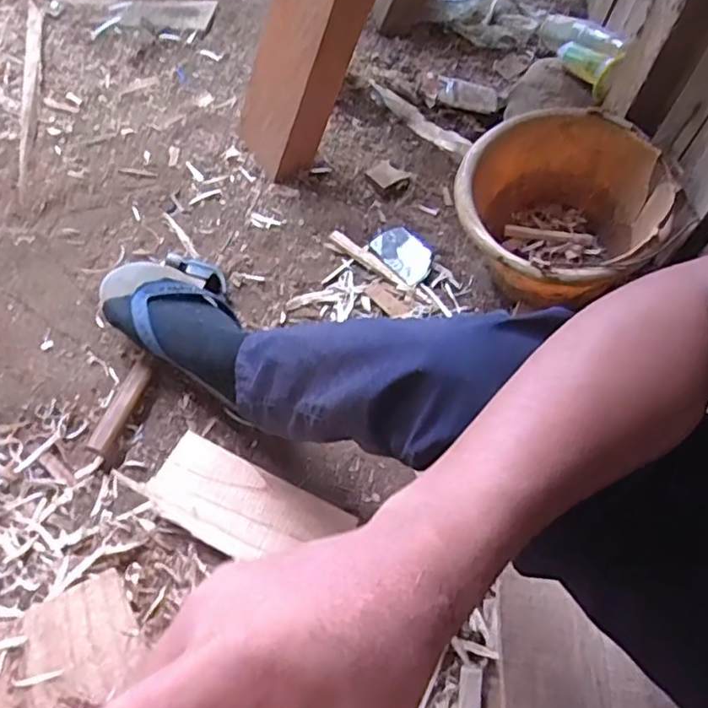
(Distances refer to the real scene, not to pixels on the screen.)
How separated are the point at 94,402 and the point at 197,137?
46.8 cm

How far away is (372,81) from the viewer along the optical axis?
104.8cm

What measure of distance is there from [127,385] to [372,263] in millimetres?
348

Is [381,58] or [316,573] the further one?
[381,58]

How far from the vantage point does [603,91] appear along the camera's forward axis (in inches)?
36.39

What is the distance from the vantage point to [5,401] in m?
0.726

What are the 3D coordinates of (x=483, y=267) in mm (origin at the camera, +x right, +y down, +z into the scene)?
(183, -121, 852)

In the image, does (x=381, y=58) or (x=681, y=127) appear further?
(x=381, y=58)

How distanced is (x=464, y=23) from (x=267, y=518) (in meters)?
1.033

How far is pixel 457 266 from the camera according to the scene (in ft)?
2.821

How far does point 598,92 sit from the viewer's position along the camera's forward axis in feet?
3.066

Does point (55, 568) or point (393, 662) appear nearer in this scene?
point (393, 662)

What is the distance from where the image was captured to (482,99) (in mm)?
1016

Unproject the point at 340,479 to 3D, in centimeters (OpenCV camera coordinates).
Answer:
(-1.5, 14.4, 72.4)

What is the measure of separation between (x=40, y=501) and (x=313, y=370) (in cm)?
36.7

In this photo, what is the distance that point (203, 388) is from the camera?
2.474 feet

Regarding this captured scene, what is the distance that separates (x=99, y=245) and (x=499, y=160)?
22.23 inches

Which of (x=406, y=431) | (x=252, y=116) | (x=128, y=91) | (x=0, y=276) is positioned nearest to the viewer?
(x=406, y=431)

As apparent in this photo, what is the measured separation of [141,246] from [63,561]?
0.423 metres

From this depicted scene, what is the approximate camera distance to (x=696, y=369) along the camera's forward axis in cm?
29.8

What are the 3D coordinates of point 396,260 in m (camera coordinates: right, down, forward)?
(0.060, -0.132, 0.856)

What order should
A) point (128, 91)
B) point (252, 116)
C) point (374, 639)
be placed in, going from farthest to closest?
point (128, 91) → point (252, 116) → point (374, 639)

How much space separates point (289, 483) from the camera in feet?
2.258
